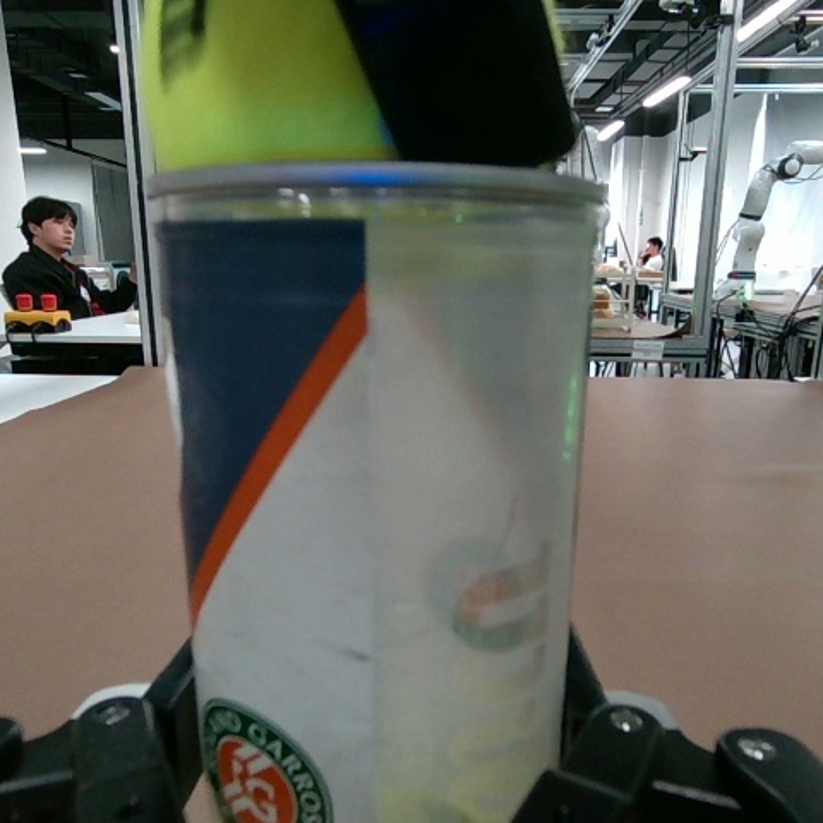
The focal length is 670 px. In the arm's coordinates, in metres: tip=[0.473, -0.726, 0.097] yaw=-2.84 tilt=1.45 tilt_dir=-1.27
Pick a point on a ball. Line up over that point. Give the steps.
Ball: pixel (247, 78)
Where the gripper would land: below the image
Offset right in the image ≈ -0.013 m
Offset up in the image ≈ -0.059 m, after correcting for the viewing angle (in raw pixels, the point is above the landing spot)
Image right, in the arm's axes = (cos(yaw), sin(yaw)) = (cos(-2.84), sin(-2.84)) = (-0.955, -0.297)
Image up, in the arm's axes = (-sin(yaw), cos(yaw)) = (0.297, -0.955)
Move = offset right · image right + offset up · image up = -0.013 · (-0.955, -0.297) + (-0.059) · (0.297, -0.955) = (-0.005, 0.060) m
New position = tip + move = (0.473, -0.726) + (-0.005, 0.060) = (0.468, -0.666) m
Length of the move = √((-0.005)² + 0.060²) = 0.060 m
Lined up before moving (within 0.02 m)? 0.060 ≥ 0.02, so no
